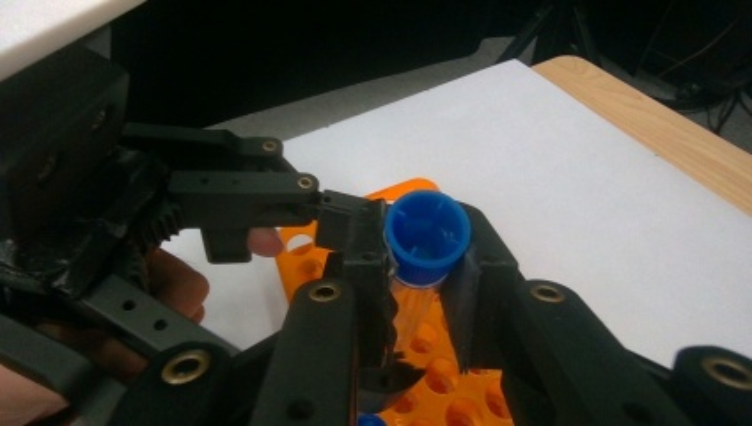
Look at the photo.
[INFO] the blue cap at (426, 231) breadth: 0.018 m
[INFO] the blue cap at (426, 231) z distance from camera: 0.094 m
